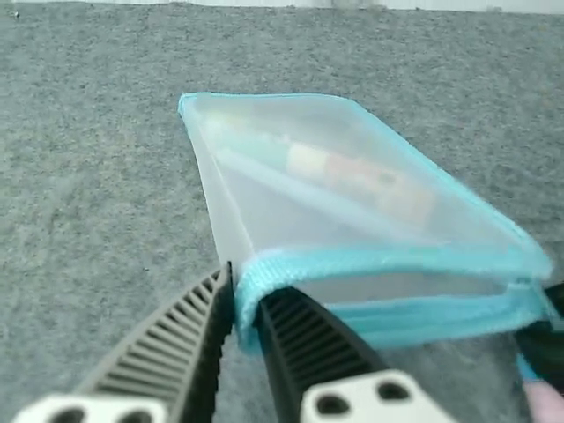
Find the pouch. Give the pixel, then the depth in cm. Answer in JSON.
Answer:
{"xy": [335, 193], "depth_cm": 22.0}

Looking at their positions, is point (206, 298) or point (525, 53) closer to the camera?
point (206, 298)

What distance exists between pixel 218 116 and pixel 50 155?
114mm

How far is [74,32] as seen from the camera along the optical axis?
339mm

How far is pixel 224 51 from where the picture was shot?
1.102ft

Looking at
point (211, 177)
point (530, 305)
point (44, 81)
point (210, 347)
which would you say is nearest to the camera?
point (210, 347)

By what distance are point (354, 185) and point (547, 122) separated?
0.16 meters

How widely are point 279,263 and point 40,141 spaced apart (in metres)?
0.23

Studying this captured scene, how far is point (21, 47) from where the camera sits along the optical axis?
1.053 ft

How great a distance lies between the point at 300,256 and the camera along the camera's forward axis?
12.6cm

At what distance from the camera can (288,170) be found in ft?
0.75

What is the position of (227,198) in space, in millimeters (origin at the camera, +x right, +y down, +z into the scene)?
(-28, -8, 206)

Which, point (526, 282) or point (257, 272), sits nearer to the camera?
point (257, 272)

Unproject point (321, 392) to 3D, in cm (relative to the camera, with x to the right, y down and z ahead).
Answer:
(0.7, 3.3, 7.5)

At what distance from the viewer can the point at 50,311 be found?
0.20m

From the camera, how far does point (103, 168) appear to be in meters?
0.25

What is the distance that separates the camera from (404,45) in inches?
13.43

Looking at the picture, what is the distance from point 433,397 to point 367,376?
12.2 centimetres
